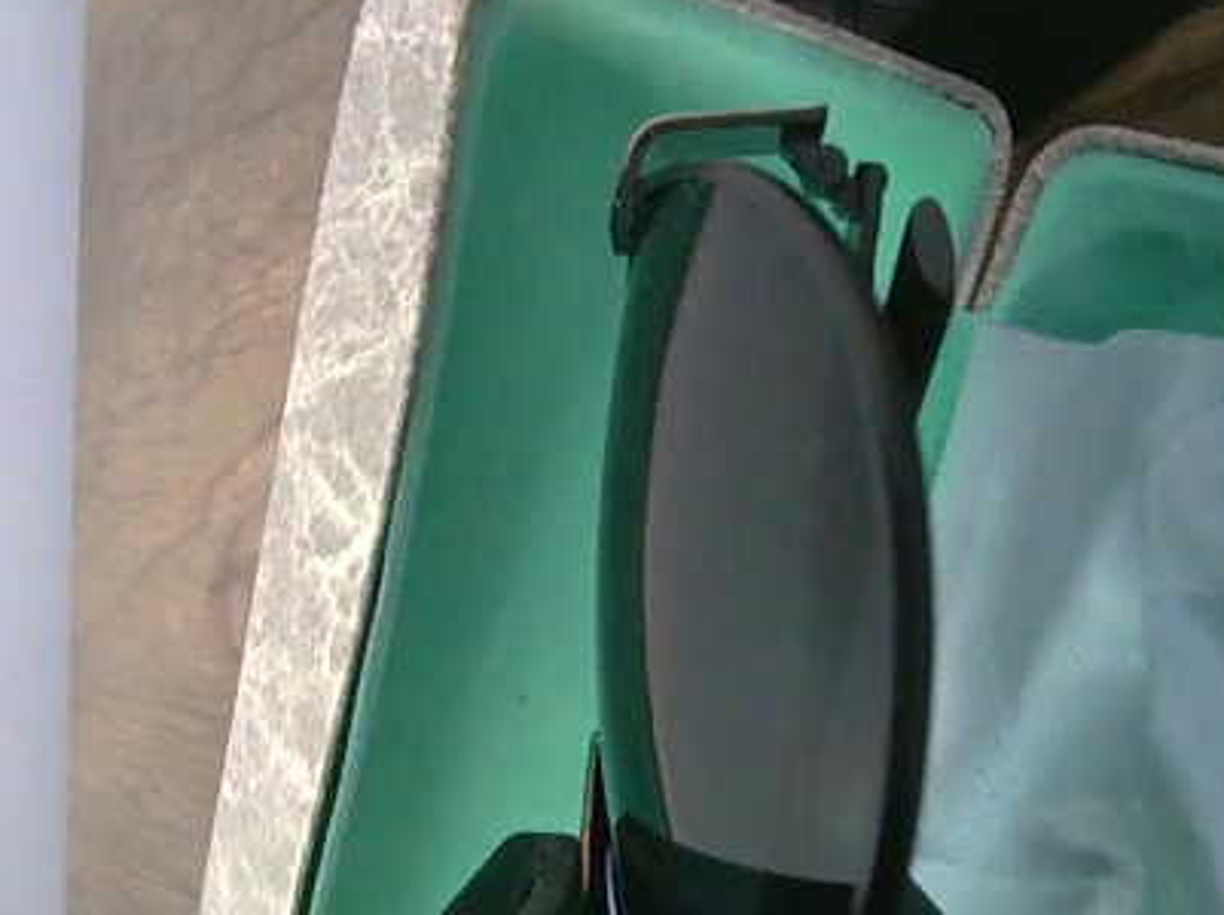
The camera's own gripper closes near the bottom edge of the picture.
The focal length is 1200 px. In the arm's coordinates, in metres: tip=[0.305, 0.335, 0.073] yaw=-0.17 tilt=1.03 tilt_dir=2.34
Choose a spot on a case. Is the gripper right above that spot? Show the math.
Case: at (416, 690)
Where the gripper would land: (691, 905)
Error right in the image ~ -0.016 m
Error up in the image ~ 0.017 m
Image right, in the arm's axes = (cos(yaw), sin(yaw)) = (cos(-0.17), sin(-0.17)) = (0.986, -0.169)
Image up, in the arm's axes = (-sin(yaw), cos(yaw)) = (0.169, 0.986)
Move = error right * image right + error up * image up = -0.016 * (0.986, -0.169) + 0.017 * (0.169, 0.986) = (-0.013, 0.019) m
New position = tip + move = (0.305, 0.335) + (-0.013, 0.019) = (0.292, 0.354) m
Length of the move = sqrt((-0.013)**2 + 0.019**2) = 0.023 m
Lined up (within 0.02 m)? 0.023 >= 0.02, so no
